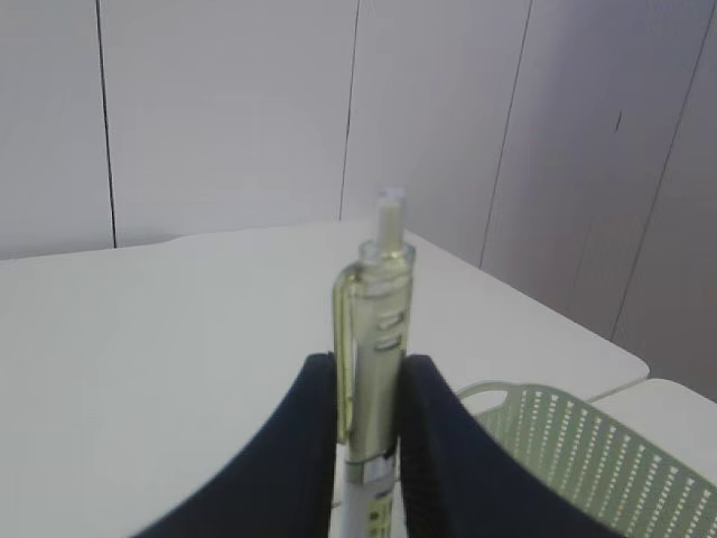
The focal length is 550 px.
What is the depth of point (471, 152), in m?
1.138
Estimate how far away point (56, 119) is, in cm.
74.9
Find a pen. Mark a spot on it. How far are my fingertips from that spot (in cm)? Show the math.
Where the fingertips would meet: pixel (369, 395), depth ~ 12.0 cm
Pen: pixel (376, 337), depth ~ 10.6 cm
Ahead = object depth - fingertip depth = 10.6 - 12.0 = -1.4 cm
Right of the fingertips ~ 0.1 cm
Down from the fingertips ~ -1.5 cm
Distance = sqrt(ahead**2 + right**2 + down**2) = sqrt((-1.4)**2 + 0.1**2 + (-1.5)**2) = 2.1 cm
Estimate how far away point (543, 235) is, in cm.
136.3
